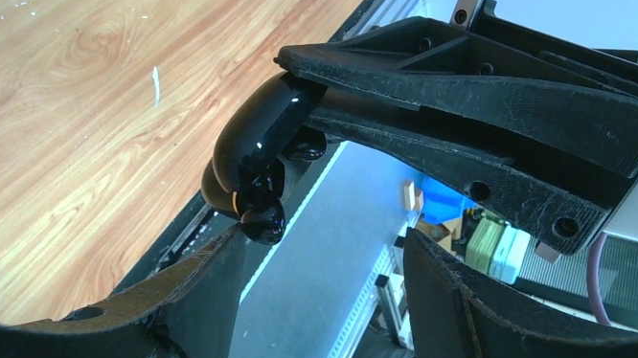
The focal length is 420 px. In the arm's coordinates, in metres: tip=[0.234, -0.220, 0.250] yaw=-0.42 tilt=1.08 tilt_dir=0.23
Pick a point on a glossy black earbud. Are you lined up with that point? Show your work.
Glossy black earbud: pixel (307, 145)
Spot straight below the gripper: (21, 141)
Error right in the picture: about 0.007 m
Error up in the picture: about 0.028 m
Picture right, in the arm's axes = (cos(yaw), sin(yaw)) = (cos(-0.42), sin(-0.42)) = (0.913, -0.408)
Picture up, in the arm's axes = (-sin(yaw), cos(yaw)) = (0.408, 0.913)
Move = error right * picture right + error up * picture up = 0.007 * (0.913, -0.408) + 0.028 * (0.408, 0.913) = (0.018, 0.023) m
New position = tip + move = (0.234, -0.220) + (0.018, 0.023) = (0.252, -0.197) m
Length of the move = sqrt(0.018^2 + 0.023^2) = 0.029 m
Lined up (within 0.02 m)? 0.029 >= 0.02, so no
